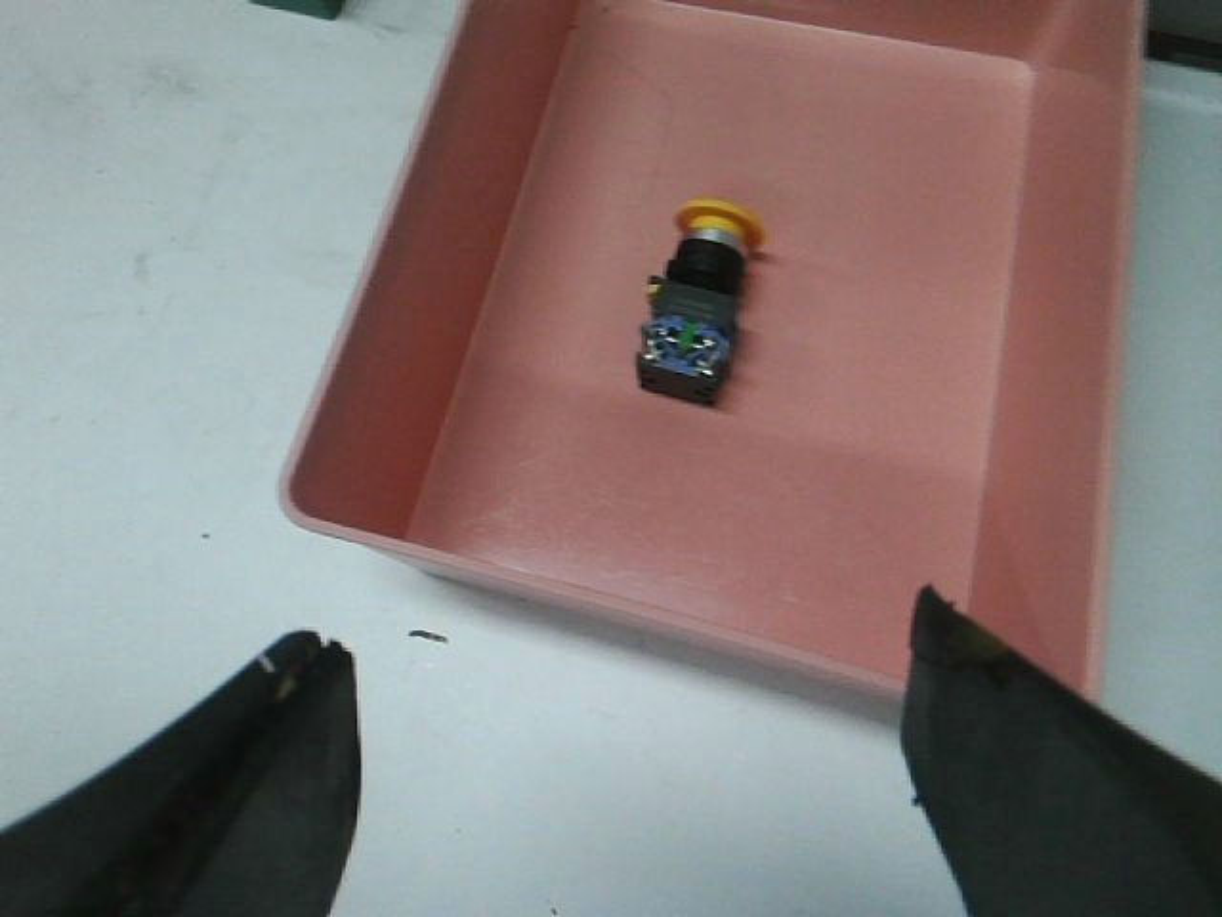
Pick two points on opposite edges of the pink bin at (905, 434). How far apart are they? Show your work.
Physical span ≈ 23.7 cm
Edge pixels: (354, 300), (1118, 352)
Span in pixels = sqrt((1118 - 354)^2 + (352 - 300)^2) = 766 px
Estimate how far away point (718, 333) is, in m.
0.369
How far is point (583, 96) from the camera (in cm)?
44.7
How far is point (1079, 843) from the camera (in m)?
0.076
